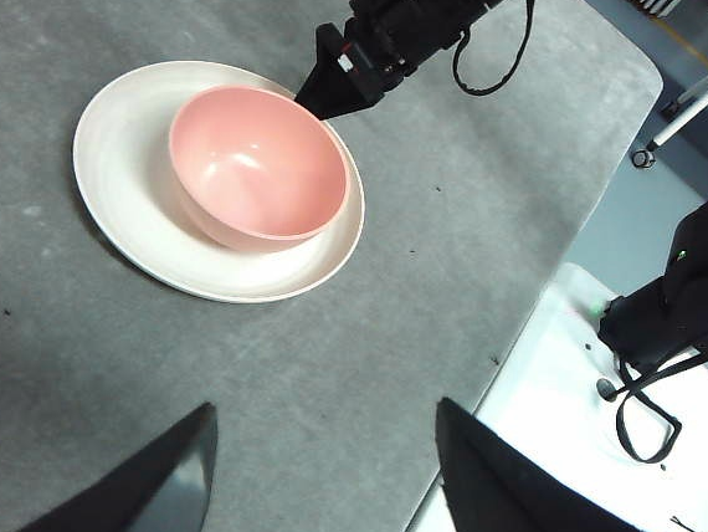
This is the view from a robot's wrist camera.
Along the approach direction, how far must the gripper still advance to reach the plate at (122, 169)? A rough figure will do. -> 27cm
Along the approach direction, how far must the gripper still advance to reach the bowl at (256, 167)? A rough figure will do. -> 32cm
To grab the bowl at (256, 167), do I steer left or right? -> left
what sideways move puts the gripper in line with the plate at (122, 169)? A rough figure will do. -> left 14cm
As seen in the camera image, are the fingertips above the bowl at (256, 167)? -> no
